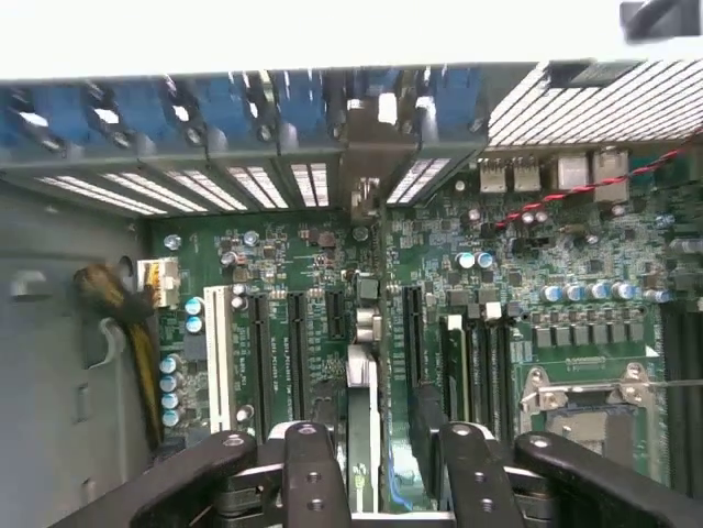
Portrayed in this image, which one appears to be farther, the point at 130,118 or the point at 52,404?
the point at 52,404

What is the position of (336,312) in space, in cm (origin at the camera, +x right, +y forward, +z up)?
(-0.7, 22.5, -2.3)

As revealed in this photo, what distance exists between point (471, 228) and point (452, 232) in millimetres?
11

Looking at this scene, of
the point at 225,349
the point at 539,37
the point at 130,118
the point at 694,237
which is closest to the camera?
the point at 539,37

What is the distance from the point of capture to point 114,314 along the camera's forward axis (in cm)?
16.6

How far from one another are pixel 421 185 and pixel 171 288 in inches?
5.24

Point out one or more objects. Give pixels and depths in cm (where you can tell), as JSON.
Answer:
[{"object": "gpu", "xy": [363, 424]}, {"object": "green motherboard", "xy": [527, 275], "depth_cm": 23.6}]

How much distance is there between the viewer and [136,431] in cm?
21.4

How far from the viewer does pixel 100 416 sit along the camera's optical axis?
184 millimetres

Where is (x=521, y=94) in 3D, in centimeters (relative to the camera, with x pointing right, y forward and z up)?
(5.4, 13.7, 5.6)

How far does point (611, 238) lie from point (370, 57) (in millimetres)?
211

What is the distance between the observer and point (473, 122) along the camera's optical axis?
0.123 metres

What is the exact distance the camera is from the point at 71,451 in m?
0.164

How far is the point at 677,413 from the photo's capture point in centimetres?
23.7

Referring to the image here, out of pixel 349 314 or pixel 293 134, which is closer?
pixel 293 134

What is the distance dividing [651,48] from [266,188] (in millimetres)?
127

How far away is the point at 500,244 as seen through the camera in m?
0.236

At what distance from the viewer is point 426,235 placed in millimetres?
235
